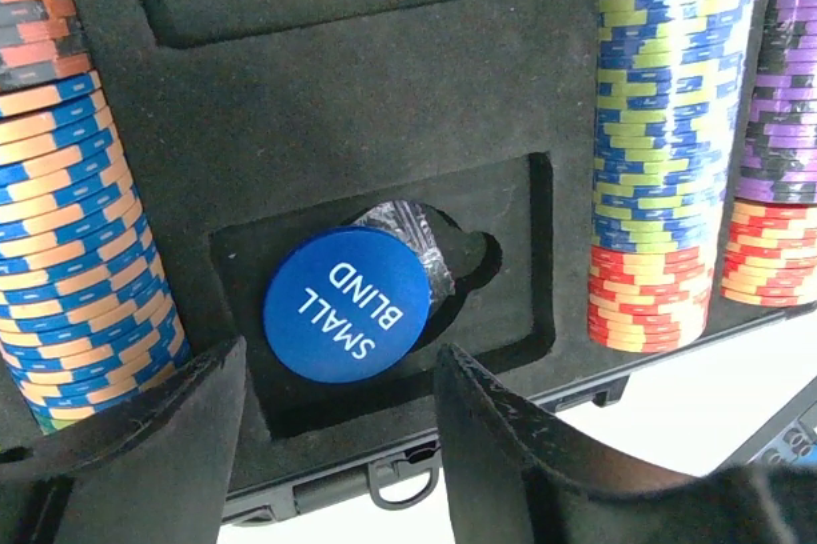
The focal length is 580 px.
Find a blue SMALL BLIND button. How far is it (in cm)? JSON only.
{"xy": [347, 303], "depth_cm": 16.1}
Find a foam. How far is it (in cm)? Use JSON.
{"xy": [331, 120], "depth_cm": 13.2}
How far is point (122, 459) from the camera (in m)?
0.073
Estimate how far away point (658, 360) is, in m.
0.196
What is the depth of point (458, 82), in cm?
13.6
